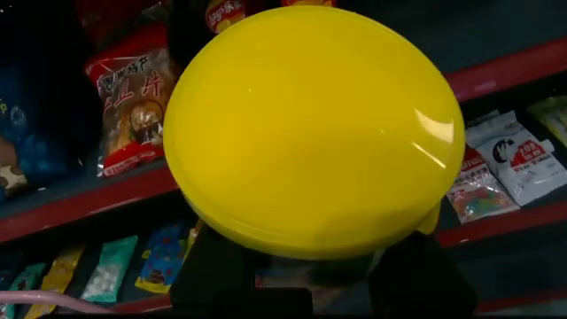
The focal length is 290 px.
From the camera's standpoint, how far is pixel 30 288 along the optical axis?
93.5 centimetres

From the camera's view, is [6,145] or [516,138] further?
[516,138]

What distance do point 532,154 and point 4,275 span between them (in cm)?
164.6

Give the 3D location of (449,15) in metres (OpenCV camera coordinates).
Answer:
(0.285, -0.260, 0.498)

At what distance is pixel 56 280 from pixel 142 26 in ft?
2.874

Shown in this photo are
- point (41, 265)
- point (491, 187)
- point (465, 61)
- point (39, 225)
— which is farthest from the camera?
point (41, 265)

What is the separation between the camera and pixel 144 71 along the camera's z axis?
1.686ft

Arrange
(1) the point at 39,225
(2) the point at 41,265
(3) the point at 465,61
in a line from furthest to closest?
(2) the point at 41,265 → (1) the point at 39,225 → (3) the point at 465,61

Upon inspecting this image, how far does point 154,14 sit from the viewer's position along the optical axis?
22.24 inches

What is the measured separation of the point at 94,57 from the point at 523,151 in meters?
0.958

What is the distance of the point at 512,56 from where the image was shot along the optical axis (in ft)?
1.201

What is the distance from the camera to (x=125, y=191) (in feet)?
1.610

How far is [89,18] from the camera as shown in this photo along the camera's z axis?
58.4 cm

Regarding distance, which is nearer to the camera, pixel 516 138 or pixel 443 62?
pixel 443 62

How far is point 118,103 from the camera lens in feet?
1.684

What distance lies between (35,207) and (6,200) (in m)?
0.118

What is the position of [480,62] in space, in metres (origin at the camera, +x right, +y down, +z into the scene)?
(0.253, -0.133, 0.373)

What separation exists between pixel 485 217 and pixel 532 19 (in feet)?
1.366

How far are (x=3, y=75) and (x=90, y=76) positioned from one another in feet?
0.472

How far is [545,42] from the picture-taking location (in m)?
0.361

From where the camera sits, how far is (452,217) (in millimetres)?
673

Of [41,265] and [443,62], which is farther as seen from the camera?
[41,265]

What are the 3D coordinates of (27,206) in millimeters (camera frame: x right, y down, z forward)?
(-476, 76, 528)
